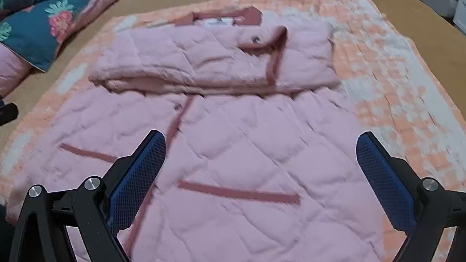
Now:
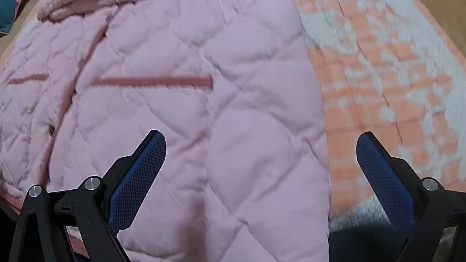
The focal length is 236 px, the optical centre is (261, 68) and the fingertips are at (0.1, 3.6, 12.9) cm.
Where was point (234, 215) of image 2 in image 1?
out of view
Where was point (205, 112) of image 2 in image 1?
[296, 225]
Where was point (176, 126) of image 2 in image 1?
[273, 236]
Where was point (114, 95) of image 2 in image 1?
[208, 203]
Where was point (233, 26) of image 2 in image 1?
[312, 146]
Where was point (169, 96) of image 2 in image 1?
[264, 210]
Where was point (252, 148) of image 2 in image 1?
[334, 251]
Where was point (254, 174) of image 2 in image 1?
out of view
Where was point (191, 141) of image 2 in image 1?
[286, 246]
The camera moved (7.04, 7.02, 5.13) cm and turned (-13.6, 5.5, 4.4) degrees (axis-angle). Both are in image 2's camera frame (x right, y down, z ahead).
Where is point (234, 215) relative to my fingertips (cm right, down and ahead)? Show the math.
In image 1: out of view, so can't triangulate
Depth ~ 13.1 cm
Right of the camera ~ -1.8 cm
Down from the camera ~ 9.5 cm
Offset = (right, down, depth) - fingertips = (-1.8, 9.5, 13.1) - (0.1, 3.6, 12.9) = (-1.9, 5.9, 0.2) cm
Is that point where the fingertips would close? no
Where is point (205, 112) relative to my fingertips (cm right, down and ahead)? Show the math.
In image 1: (296, 225)
Lens distortion: too large to triangulate
Depth ~ 18.4 cm
Right of the camera ~ -4.5 cm
Down from the camera ~ 3.6 cm
Offset = (right, down, depth) - fingertips = (-4.5, 3.6, 18.4) - (0.1, 3.6, 12.9) = (-4.6, 0.0, 5.5) cm
Is that point where the fingertips would close? no
